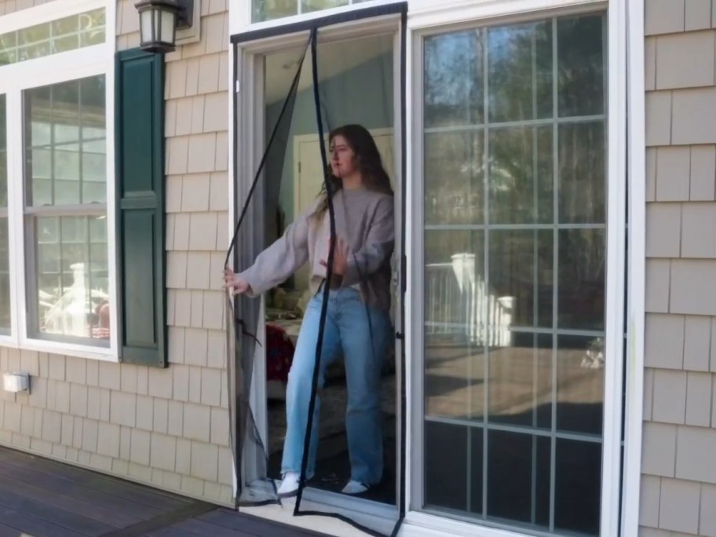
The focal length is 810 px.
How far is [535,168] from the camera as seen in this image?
2.71 meters

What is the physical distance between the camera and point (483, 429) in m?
2.85

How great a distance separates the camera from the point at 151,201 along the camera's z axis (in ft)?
12.2

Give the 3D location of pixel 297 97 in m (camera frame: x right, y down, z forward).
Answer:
(-0.26, -0.74, 3.51)

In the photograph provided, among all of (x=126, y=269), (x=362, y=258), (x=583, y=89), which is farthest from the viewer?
(x=126, y=269)

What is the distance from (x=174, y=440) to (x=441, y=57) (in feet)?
6.93

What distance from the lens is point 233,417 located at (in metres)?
3.45

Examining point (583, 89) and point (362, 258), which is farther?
point (362, 258)

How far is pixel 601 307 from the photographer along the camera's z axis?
2604 millimetres

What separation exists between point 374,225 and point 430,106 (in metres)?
0.59

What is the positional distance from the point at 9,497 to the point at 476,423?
2.28 m

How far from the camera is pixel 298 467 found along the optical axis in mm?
3309

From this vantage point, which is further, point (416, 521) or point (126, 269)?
point (126, 269)

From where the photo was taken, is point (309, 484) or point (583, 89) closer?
point (583, 89)

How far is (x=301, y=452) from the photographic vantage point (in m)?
3.31

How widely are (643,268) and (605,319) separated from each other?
0.68 feet

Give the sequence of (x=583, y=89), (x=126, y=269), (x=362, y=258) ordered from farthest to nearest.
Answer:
1. (x=126, y=269)
2. (x=362, y=258)
3. (x=583, y=89)

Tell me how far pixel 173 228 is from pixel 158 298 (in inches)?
13.0

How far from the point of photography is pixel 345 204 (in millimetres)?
3359

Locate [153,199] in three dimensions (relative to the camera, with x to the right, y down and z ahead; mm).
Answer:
(-935, -314, 3707)

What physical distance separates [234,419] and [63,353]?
1.25m

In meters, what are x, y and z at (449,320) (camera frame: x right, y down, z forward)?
(0.33, 0.19, 2.91)

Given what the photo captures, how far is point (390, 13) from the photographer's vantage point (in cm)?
295
